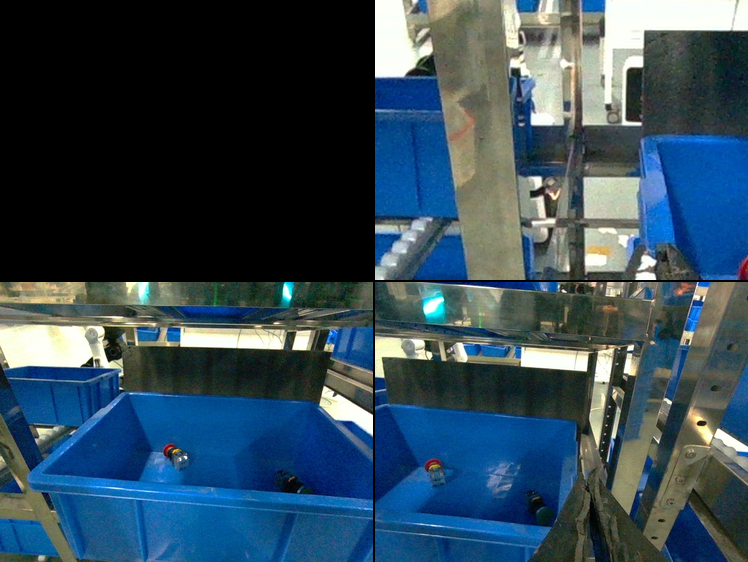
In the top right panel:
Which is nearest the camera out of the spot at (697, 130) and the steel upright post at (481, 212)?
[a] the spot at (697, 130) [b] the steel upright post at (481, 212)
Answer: b
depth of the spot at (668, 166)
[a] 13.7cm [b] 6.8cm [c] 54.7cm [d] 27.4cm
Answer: c
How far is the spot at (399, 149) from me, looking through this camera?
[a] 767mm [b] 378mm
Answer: a
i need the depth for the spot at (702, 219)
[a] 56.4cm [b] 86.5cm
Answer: a
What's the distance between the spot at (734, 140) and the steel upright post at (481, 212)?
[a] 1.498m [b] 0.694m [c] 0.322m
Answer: c
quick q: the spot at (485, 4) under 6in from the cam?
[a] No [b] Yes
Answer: a
